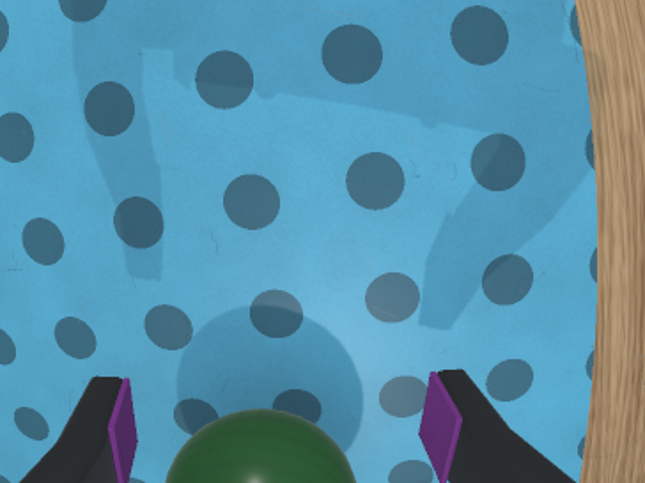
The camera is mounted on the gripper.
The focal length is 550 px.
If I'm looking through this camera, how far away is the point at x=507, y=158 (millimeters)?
Around 142 millimeters.
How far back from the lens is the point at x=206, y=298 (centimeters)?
Around 15.8 centimeters.
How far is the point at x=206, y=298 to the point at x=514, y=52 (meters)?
Around 0.110 meters.
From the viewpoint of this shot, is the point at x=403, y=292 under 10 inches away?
Yes.
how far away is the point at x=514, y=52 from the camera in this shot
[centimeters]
Around 13.4 centimeters.
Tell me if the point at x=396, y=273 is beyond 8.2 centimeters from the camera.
Yes.
